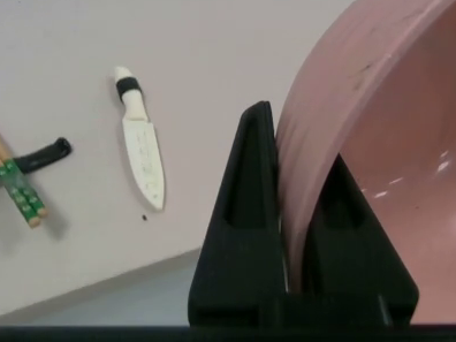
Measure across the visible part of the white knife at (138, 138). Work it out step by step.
Actual size ≈ 2.6 cm
Endpoints: (126, 141), (154, 135)
Size in the image = √((154 − 126)² + (141 − 135)²) = 29 px
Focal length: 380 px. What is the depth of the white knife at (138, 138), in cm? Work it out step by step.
Distance = focal length × actual size ÷ size in the image = 380 × 2.6 ÷ 29 = 34.1 cm
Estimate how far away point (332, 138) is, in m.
0.07
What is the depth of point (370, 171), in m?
0.15
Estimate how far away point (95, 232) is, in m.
0.27
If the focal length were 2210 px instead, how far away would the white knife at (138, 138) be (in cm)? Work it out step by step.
Distance = focal length × actual size ÷ size in the image = 2210 × 2.6 ÷ 29 = 198.1 cm
